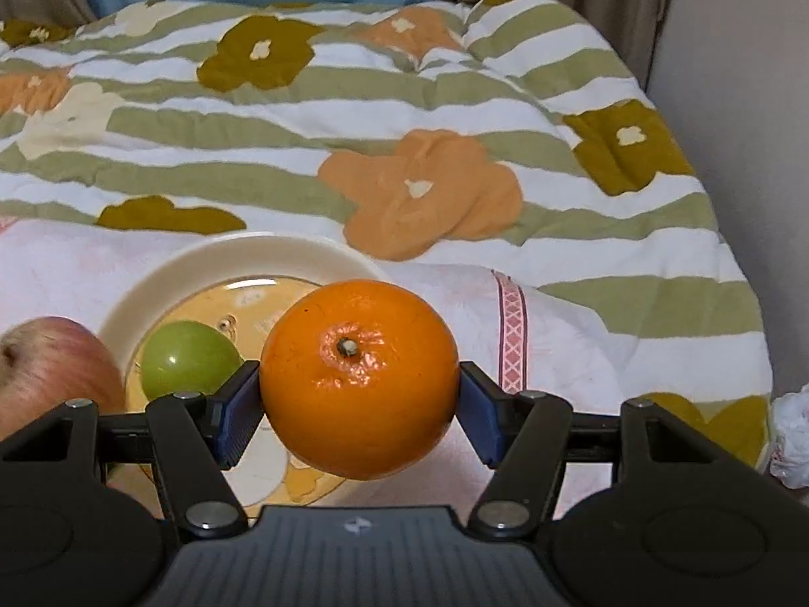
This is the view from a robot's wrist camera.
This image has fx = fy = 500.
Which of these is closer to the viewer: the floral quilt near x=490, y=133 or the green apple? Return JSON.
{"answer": "green apple"}
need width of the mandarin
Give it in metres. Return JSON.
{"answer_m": 0.052}
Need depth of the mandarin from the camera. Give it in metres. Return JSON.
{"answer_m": 0.117}
